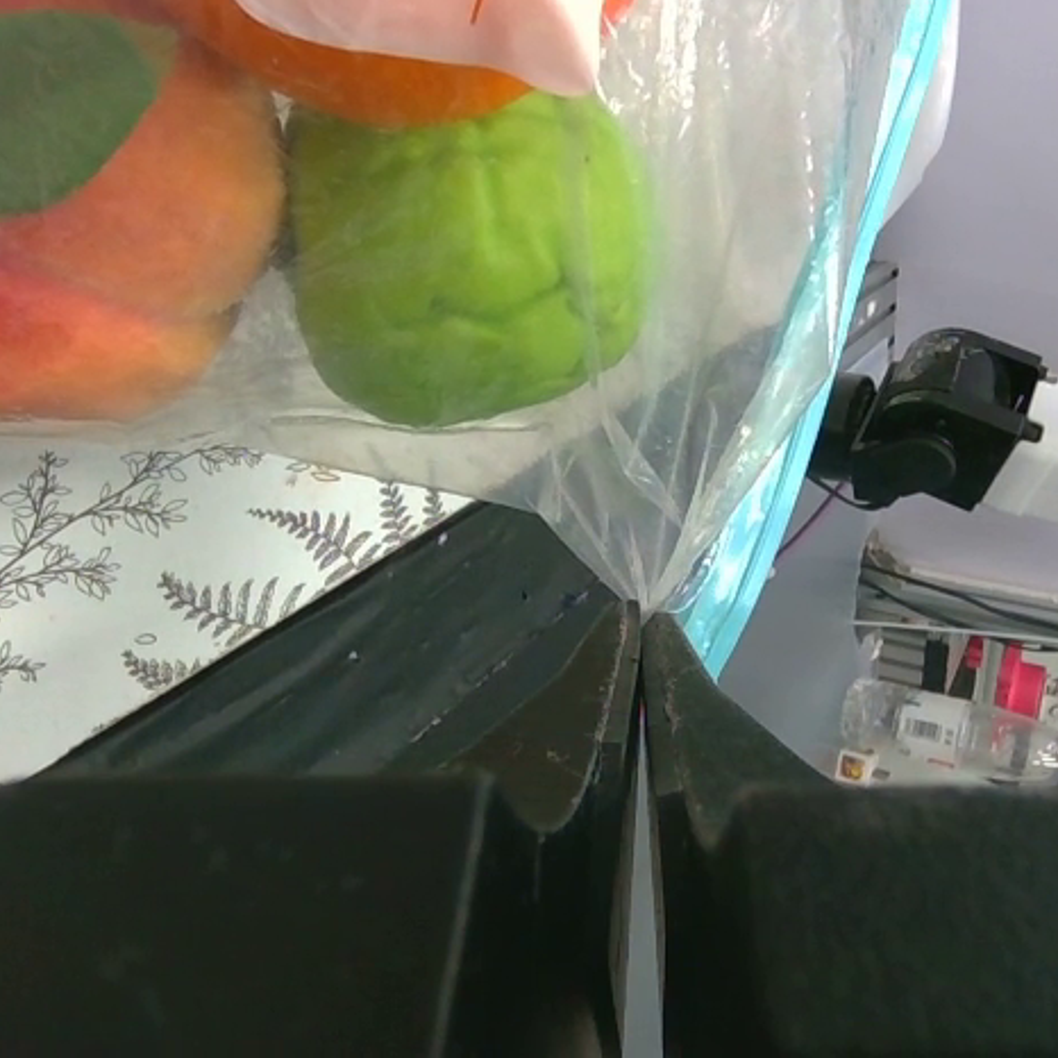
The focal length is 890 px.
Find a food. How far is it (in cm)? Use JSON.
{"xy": [471, 275], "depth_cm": 12.8}
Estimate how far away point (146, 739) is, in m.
0.22
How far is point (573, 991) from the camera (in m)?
0.06
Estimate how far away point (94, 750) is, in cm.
20.5
